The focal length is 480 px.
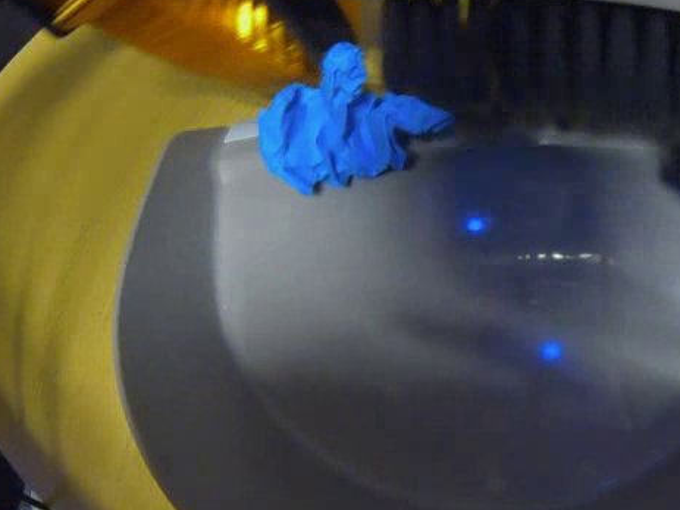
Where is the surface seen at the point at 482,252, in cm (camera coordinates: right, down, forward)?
(4.1, -0.2, 13.4)

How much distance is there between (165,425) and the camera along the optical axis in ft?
0.41

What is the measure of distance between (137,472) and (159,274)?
9.3cm

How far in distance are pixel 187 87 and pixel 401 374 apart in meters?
0.17

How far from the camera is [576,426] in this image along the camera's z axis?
11.2cm

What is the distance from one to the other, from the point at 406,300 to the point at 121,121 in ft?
0.59

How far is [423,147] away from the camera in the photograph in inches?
5.72

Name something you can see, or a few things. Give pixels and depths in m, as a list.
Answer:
- grey dustpan (492, 406): 0.122 m

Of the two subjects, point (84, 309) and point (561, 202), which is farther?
point (84, 309)

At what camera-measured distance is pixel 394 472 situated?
0.414 ft

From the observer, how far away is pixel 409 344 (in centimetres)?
13.5

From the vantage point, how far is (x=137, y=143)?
0.660 ft

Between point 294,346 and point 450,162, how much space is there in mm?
81

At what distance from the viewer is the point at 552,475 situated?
0.359 feet

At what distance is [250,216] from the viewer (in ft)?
0.53

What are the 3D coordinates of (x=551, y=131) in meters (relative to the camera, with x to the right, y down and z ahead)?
(0.061, -0.047, 0.132)
